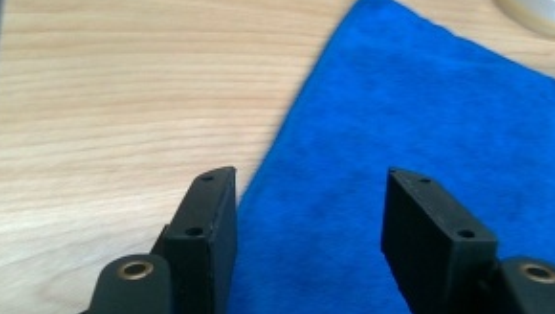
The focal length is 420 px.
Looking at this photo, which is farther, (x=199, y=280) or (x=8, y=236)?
(x=8, y=236)

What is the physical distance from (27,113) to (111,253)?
0.069 meters

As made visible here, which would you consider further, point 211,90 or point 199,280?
point 211,90

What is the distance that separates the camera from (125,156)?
0.161 metres

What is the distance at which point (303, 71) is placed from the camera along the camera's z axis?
221mm

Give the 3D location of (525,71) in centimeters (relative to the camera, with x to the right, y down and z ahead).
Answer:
(16.0, -5.5, 27.1)

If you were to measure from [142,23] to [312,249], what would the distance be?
14.1 centimetres

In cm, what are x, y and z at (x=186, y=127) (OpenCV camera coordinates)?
(-3.9, -1.2, 17.8)

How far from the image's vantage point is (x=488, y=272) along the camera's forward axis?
0.240 feet

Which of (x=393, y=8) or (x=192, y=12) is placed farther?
(x=393, y=8)

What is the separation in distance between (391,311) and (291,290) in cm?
3.7

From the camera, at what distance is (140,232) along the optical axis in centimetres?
14.3

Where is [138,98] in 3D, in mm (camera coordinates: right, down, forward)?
(-60, -25, 180)

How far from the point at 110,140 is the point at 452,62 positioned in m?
0.205

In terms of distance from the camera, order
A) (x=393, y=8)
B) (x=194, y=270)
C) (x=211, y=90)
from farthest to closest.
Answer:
(x=393, y=8)
(x=211, y=90)
(x=194, y=270)

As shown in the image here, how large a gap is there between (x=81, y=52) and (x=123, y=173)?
0.068 m

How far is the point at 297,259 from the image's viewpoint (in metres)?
0.150

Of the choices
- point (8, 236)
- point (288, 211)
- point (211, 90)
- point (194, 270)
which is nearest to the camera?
point (194, 270)

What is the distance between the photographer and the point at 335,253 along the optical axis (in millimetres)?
155

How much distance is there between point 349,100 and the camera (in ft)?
0.694

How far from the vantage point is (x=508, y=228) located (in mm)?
187

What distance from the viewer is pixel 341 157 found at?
187 mm

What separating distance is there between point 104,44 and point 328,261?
141 millimetres
